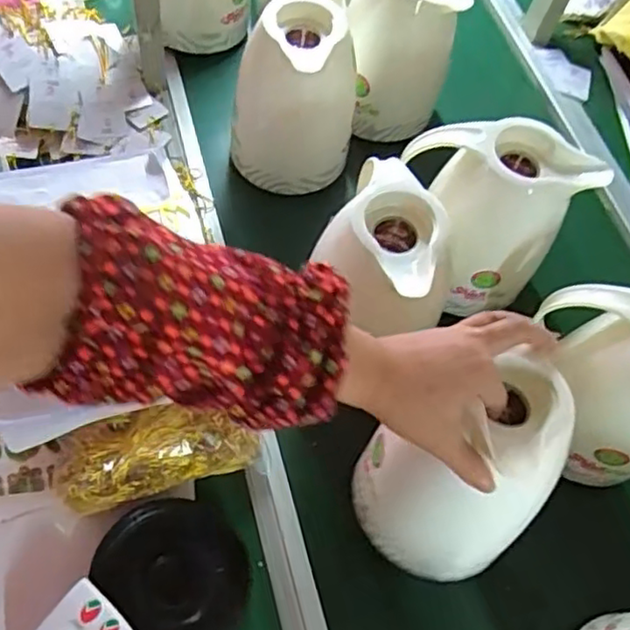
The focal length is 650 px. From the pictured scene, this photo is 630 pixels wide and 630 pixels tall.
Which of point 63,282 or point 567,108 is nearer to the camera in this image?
point 63,282

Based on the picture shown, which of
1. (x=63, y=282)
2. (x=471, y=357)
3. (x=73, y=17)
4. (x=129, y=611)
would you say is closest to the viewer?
(x=63, y=282)

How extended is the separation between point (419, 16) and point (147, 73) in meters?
0.322

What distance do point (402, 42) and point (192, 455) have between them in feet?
1.649

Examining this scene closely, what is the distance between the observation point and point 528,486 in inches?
20.34

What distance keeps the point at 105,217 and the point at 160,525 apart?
360mm

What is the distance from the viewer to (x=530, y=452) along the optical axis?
48.2cm

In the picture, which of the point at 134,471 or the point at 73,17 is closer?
the point at 134,471

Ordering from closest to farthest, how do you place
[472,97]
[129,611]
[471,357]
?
[471,357], [129,611], [472,97]

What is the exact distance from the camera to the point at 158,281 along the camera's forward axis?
327 millimetres

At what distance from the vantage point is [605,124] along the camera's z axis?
92.9cm

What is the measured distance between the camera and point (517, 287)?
2.264ft

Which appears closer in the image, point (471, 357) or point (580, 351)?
point (471, 357)

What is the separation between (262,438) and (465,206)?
0.299 meters

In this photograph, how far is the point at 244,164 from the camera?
0.753 metres

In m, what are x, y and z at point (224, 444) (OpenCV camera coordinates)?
(-0.084, 0.121, 0.594)

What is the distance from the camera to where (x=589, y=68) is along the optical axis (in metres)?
0.954

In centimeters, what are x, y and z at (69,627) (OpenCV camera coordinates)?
(-20.0, 25.5, 51.0)

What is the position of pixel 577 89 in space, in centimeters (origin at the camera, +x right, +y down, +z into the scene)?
(36.4, -31.3, 94.0)

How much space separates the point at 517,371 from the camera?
0.501 m

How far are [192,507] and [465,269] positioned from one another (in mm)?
360

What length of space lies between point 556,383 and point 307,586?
29.8 cm

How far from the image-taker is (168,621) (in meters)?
0.557
